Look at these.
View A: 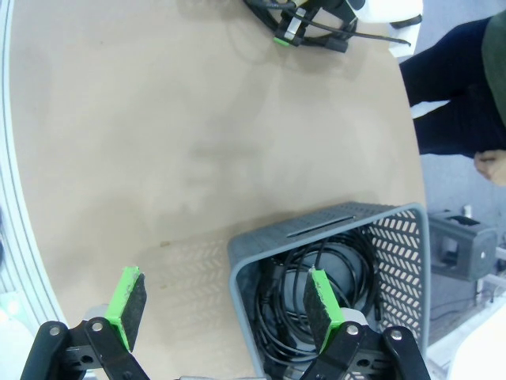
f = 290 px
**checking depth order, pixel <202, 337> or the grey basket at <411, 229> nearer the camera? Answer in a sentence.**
The grey basket at <411, 229> is closer.

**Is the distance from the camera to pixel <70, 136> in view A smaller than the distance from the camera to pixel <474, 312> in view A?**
Yes.

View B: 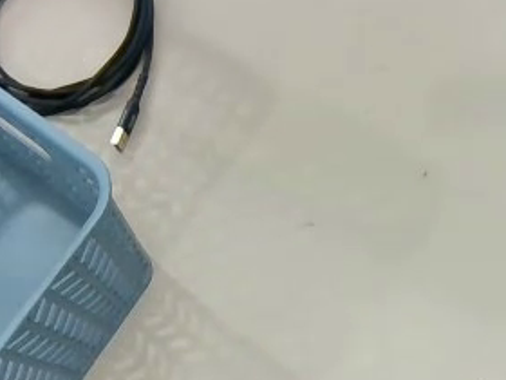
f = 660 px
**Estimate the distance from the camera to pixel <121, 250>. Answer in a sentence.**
Its depth is about 34.4 cm.

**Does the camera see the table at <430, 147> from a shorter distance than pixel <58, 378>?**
No.

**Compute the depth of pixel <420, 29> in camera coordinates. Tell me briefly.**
Close to 46.0 cm.

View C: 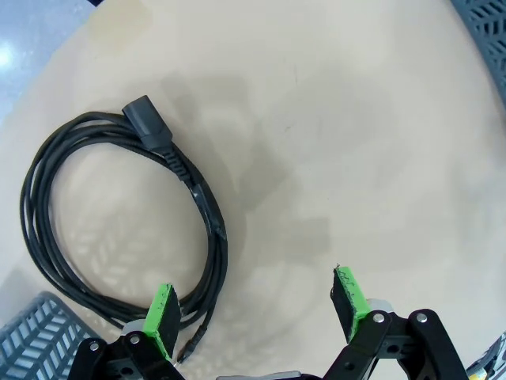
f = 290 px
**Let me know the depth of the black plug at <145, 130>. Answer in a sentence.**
It's roughly 15.2 cm from the lens.

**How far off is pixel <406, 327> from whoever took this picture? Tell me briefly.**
Estimated at 9.6 cm.

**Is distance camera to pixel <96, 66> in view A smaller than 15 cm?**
No.

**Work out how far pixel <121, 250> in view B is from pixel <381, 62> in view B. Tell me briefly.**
Approximately 23.0 cm.

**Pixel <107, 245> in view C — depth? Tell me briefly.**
About 19.2 cm.

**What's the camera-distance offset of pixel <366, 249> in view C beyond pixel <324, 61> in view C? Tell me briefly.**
About 3.6 cm.

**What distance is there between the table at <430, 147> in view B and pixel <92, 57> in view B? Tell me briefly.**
Estimated: 25.6 cm.

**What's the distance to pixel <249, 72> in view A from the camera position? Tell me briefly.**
Estimated at 35.3 cm.

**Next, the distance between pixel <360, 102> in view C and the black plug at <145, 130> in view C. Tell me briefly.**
Looks like 14.0 cm.

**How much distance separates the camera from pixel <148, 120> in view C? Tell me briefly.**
Roughly 15.2 cm.

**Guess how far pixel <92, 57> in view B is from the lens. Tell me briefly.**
Estimated at 47.9 cm.

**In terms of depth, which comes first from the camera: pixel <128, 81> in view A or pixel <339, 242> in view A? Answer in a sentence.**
The nearer one is pixel <128, 81> in view A.

